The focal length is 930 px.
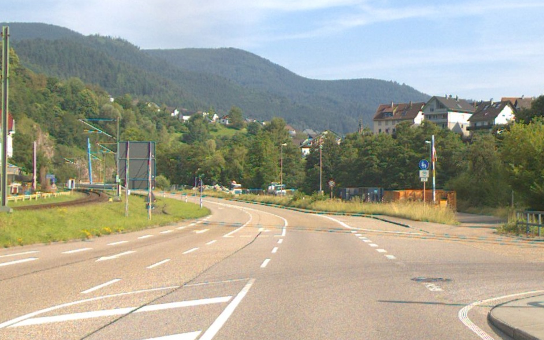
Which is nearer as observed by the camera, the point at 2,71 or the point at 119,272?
the point at 119,272

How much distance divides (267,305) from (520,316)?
3.74m

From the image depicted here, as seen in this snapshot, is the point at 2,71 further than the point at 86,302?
Yes

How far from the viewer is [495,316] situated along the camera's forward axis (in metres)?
11.4

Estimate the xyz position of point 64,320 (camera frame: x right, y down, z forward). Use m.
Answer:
(-2.53, 1.77, 11.66)

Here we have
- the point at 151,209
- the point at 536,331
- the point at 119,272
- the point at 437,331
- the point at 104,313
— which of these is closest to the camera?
the point at 536,331

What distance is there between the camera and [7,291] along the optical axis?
15.8 metres

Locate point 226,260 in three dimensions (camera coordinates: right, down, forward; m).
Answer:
(-1.10, 2.11, 22.92)

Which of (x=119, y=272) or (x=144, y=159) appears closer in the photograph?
(x=119, y=272)

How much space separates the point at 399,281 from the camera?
55.0 ft

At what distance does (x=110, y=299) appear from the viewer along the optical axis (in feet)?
46.5

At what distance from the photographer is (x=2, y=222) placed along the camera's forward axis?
36315 millimetres

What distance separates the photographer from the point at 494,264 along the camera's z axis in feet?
70.9

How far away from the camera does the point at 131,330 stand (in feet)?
35.3

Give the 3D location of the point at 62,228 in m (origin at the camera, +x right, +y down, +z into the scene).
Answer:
(-8.47, 2.30, 38.64)

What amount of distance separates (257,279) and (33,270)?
5.64 m

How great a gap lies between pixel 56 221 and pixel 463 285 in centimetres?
2738

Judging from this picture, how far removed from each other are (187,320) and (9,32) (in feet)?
99.3

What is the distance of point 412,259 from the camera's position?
2308 centimetres

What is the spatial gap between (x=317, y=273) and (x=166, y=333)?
8.46 metres

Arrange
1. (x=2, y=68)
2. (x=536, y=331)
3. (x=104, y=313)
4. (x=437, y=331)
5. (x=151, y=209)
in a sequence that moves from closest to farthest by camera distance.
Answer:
(x=536, y=331) < (x=437, y=331) < (x=104, y=313) < (x=2, y=68) < (x=151, y=209)

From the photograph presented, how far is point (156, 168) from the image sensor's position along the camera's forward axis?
194 feet

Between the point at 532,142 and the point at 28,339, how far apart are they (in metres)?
55.1
